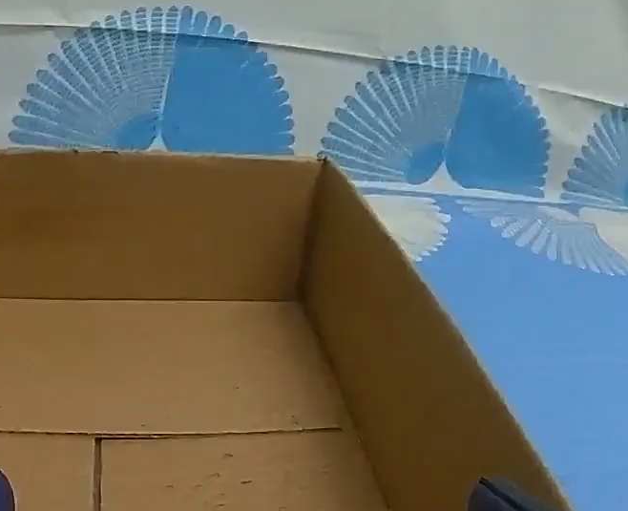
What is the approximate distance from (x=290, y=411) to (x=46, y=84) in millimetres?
418

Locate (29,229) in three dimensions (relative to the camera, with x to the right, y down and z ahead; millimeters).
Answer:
(-174, -18, 412)

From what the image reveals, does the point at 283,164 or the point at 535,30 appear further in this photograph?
the point at 535,30

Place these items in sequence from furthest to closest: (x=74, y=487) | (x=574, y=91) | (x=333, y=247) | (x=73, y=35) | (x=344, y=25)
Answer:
(x=574, y=91) → (x=344, y=25) → (x=73, y=35) → (x=333, y=247) → (x=74, y=487)

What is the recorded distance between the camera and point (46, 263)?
0.425m

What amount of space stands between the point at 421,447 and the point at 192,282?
0.710 ft

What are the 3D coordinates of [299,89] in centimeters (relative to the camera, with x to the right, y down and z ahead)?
(-1.3, -16.3, 68.6)

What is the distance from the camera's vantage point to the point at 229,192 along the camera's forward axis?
1.408ft

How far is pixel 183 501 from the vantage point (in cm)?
30.4

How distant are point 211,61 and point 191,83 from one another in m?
0.028

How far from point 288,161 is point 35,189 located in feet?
0.501

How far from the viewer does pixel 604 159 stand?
0.794 m

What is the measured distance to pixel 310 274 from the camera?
1.485 ft

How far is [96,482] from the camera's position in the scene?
1.005 feet

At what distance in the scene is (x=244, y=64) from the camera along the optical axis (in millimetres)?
666

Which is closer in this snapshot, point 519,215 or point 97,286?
point 97,286

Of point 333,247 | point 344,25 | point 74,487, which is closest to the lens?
point 74,487

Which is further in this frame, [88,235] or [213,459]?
[88,235]

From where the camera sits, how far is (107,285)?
0.440 meters

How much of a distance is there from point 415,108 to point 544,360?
32.6 cm

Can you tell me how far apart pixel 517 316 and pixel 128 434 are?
0.328 meters

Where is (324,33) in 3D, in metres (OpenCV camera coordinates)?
(0.013, -0.217, 0.678)

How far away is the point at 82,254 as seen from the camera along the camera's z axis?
0.428 metres
